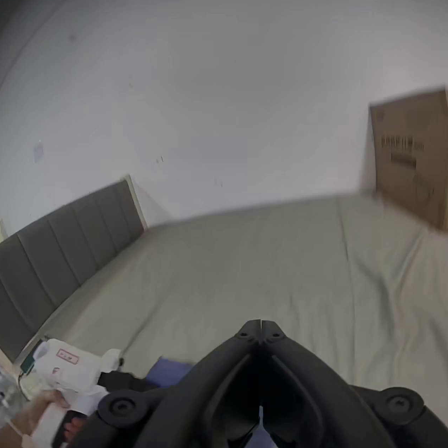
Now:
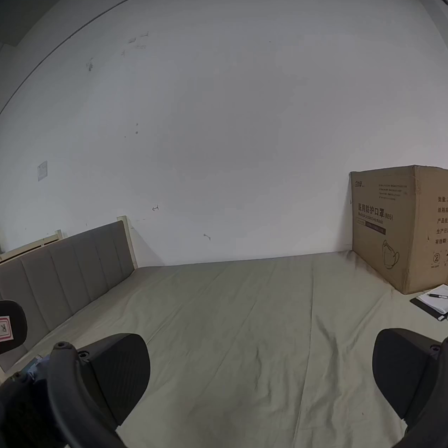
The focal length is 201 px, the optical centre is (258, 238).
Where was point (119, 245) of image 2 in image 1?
[125, 206]
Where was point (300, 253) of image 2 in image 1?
[322, 194]
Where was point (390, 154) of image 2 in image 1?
[410, 90]
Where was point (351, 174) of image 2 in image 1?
[371, 107]
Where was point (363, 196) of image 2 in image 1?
[386, 129]
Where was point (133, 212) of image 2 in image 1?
[136, 170]
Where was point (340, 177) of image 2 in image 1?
[359, 114]
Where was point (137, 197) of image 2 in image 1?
[139, 153]
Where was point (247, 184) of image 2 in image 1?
[258, 122]
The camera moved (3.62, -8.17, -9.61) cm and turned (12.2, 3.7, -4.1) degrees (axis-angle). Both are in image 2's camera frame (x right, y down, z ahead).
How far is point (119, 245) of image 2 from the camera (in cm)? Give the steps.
Same point in image 1: (125, 206)
Lens distortion: too large to triangulate
Depth by eye ~ 112.0 cm
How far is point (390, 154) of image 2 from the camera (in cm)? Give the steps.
Same point in image 1: (410, 90)
Lens distortion: too large to triangulate
Depth by eye ~ 104.6 cm
